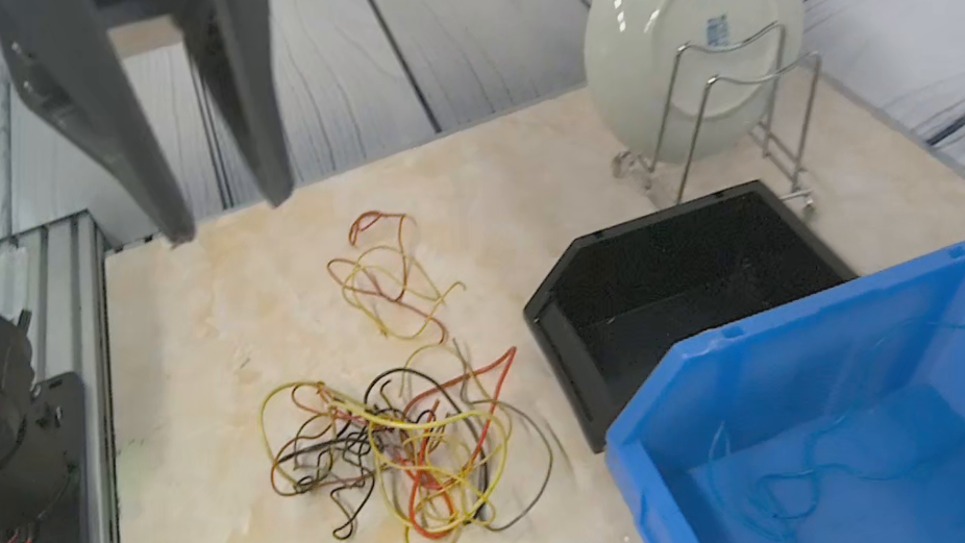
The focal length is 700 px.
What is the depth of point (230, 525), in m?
0.462
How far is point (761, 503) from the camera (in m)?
0.415
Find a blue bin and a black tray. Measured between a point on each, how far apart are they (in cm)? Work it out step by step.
Blue bin: at (876, 453), depth ≈ 42.3 cm
Black tray: at (668, 276), depth ≈ 50.4 cm
Difference across the image ≈ 14.3 cm
Depth difference = 50.4 - 42.3 = 8.1 cm
Distance = √(difference across the image² + depth difference²) = √(14.3² + 8.1²) = 16.4 cm
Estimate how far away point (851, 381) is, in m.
0.419
